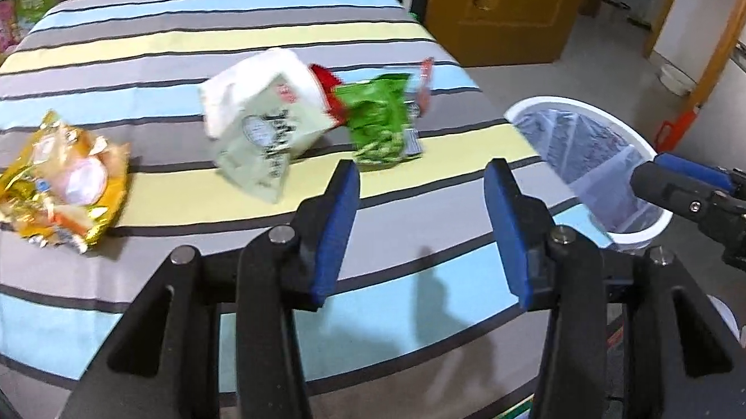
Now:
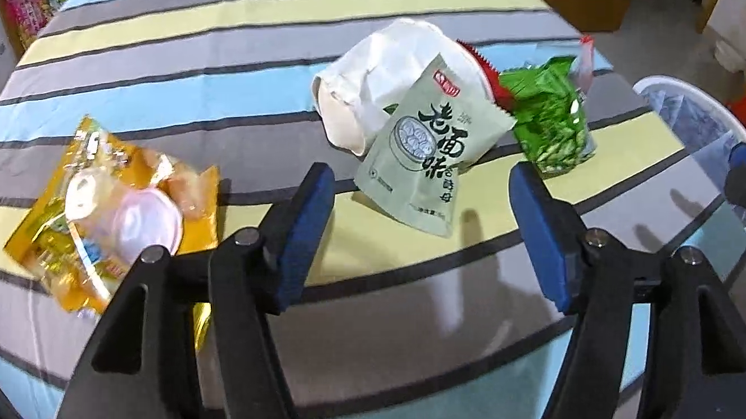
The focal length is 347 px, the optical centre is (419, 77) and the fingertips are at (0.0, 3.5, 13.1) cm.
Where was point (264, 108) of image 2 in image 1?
[172, 112]
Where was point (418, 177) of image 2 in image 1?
[260, 159]
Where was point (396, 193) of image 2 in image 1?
[241, 170]
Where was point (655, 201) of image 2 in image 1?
[477, 198]
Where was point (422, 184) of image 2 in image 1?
[262, 164]
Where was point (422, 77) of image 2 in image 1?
[267, 88]
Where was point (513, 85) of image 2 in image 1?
[344, 96]
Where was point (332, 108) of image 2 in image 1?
[209, 110]
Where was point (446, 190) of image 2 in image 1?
[274, 168]
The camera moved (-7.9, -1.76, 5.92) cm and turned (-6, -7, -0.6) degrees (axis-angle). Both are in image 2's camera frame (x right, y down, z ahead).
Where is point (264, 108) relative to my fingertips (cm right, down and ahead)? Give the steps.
Same point in image 1: (172, 112)
Lens distortion: too large to triangulate
Depth ≈ 19.2 cm
Right of the camera ≈ -9.3 cm
Down from the camera ≈ 1.8 cm
Offset = (right, down, depth) - fingertips = (-9.3, 1.8, 19.2) - (0.0, 3.5, 13.1) = (-9.3, -1.7, 6.1) cm
If I closed now, would that point be between the fingertips? no
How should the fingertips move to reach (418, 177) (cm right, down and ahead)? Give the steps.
Same point in image 1: (260, 159)
Lens distortion: too large to triangulate
Depth ≈ 16.0 cm
Right of the camera = (x - centre x) × depth / focal length = (418 - 419) × 16.0 / 347 = 0.0 cm
Down from the camera = (y - centre y) × depth / focal length = (177 - 77) × 16.0 / 347 = 4.6 cm
Offset = (right, down, depth) - fingertips = (0.0, 4.6, 16.0) - (0.0, 3.5, 13.1) = (0.0, 1.1, 2.9) cm
If I closed now, would that point be between the fingertips? no
